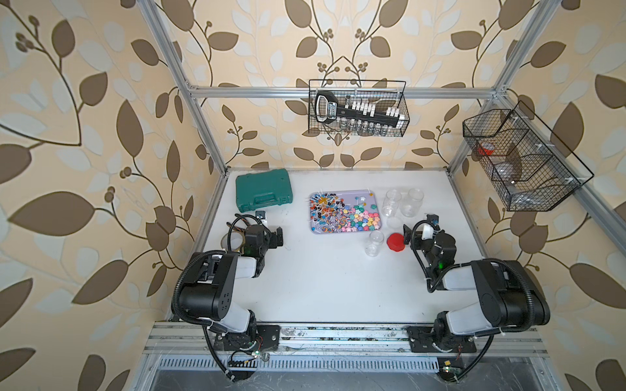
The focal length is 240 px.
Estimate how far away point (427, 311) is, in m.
0.816
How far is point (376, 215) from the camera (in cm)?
103.7
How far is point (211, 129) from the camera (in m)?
1.090
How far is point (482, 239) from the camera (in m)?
1.030
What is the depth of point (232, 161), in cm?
123.1
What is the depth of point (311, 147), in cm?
116.0
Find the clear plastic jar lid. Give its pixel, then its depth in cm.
(393, 223), 104.0 cm
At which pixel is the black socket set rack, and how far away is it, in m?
(327, 108), 0.873 m
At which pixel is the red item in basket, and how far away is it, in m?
(488, 152), 0.833 m
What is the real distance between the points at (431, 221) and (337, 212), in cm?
38.6
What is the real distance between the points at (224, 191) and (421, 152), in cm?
97.1
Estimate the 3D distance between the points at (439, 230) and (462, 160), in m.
0.586
